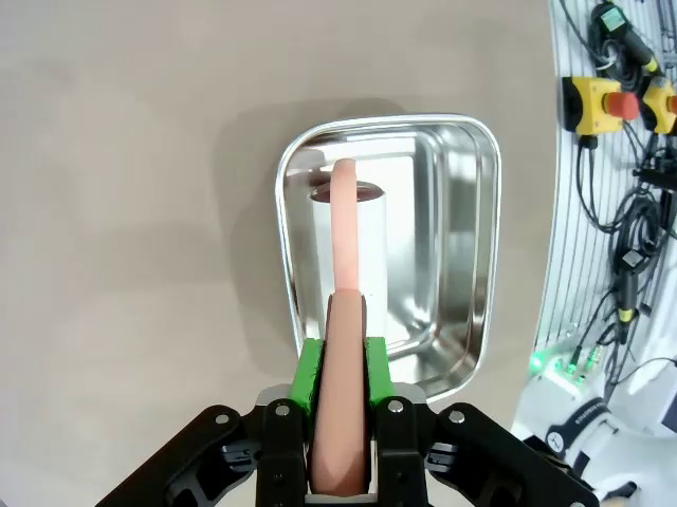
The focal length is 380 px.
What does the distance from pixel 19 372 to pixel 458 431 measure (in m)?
0.29

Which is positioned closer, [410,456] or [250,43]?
[410,456]

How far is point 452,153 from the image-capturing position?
0.23 m

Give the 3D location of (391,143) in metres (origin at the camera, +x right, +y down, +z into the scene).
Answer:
(0.034, -0.073, 0.233)

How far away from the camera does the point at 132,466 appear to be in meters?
0.26

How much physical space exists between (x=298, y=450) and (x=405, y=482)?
2.7cm

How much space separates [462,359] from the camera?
262 mm

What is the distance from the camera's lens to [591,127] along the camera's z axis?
408 mm

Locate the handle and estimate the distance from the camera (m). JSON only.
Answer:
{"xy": [344, 360], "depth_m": 0.130}

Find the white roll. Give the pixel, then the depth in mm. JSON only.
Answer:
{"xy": [371, 254], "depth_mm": 197}

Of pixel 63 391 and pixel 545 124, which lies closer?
pixel 63 391

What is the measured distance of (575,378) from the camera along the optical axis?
55.1 centimetres

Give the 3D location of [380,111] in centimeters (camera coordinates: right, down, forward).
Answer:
(2.7, -9.2, 22.7)

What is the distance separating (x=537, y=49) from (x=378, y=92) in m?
0.15

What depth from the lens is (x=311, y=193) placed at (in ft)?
0.72

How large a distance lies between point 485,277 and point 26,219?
0.29m

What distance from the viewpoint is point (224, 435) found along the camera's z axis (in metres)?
0.09

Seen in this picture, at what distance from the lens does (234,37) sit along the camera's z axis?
185mm

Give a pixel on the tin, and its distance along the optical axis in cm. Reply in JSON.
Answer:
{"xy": [465, 265], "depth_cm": 24.8}
